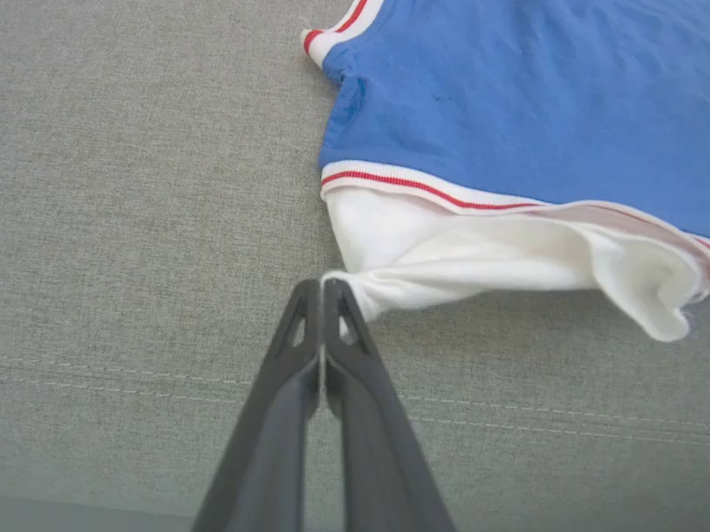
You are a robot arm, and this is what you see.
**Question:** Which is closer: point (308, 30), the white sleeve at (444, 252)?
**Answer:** The white sleeve at (444, 252).

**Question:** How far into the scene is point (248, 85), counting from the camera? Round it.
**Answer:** 22cm.

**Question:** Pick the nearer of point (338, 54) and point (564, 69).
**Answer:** Point (338, 54).

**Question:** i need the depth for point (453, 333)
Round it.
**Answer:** 18cm.

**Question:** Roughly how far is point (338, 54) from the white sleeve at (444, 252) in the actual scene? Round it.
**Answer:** 13cm.

